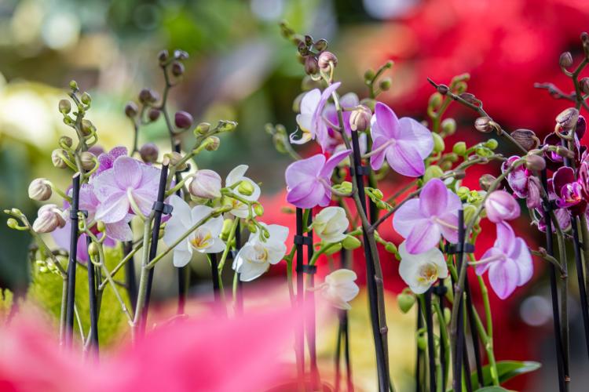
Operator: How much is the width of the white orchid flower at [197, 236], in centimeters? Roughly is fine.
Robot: Just about 5 cm.
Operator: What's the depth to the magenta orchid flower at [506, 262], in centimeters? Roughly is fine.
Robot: The camera is 81 cm from the magenta orchid flower at [506, 262].
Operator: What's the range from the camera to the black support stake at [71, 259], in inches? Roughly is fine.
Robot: 32 in from the camera.
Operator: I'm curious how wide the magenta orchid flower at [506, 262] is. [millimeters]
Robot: 61 mm, roughly.
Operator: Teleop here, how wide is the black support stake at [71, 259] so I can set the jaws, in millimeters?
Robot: It's about 5 mm across.
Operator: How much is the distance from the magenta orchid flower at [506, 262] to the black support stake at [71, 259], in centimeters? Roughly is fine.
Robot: 36 cm or so.
